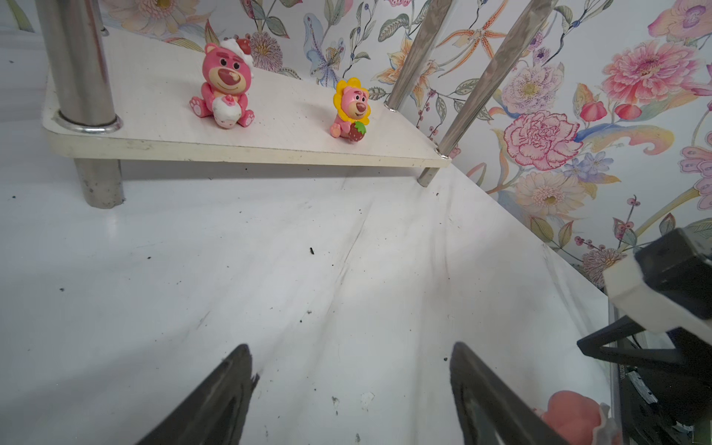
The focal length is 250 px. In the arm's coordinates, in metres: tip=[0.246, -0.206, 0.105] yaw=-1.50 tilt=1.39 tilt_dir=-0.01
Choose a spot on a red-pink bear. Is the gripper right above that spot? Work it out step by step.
Red-pink bear: pixel (225, 86)
Going straight down, the gripper lands at: (282, 434)
Gap right in the image: about -0.112 m
Gap up in the image: about 0.180 m
Image right, in the arm's axes = (cos(yaw), sin(yaw)) = (cos(-1.50), sin(-1.50)) = (0.071, -0.997)
Image up, in the arm's axes = (-sin(yaw), cos(yaw)) = (0.997, 0.071)
Move = gap right * image right + gap up * image up = -0.112 * (0.071, -0.997) + 0.180 * (0.997, 0.071) = (0.172, 0.124) m
New position = tip + move = (0.246, -0.206) + (0.172, 0.124) = (0.418, -0.082) m
Length of the move = sqrt(0.172^2 + 0.124^2) = 0.212 m
Lined up (within 0.02 m)? 0.212 >= 0.02, so no
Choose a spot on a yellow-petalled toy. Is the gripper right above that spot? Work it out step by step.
Yellow-petalled toy: pixel (351, 109)
Going straight down, the gripper lands at: (282, 434)
Gap right in the image: about 0.000 m
Gap up in the image: about 0.261 m
Image right, in the arm's axes = (cos(yaw), sin(yaw)) = (cos(-1.50), sin(-1.50)) = (0.071, -0.997)
Image up, in the arm's axes = (-sin(yaw), cos(yaw)) = (0.997, 0.071)
Move = gap right * image right + gap up * image up = 0.000 * (0.071, -0.997) + 0.261 * (0.997, 0.071) = (0.260, 0.019) m
New position = tip + move = (0.246, -0.206) + (0.260, 0.019) = (0.506, -0.187) m
Length of the move = sqrt(0.260^2 + 0.019^2) = 0.261 m
Lined up (within 0.02 m)? 0.261 >= 0.02, so no
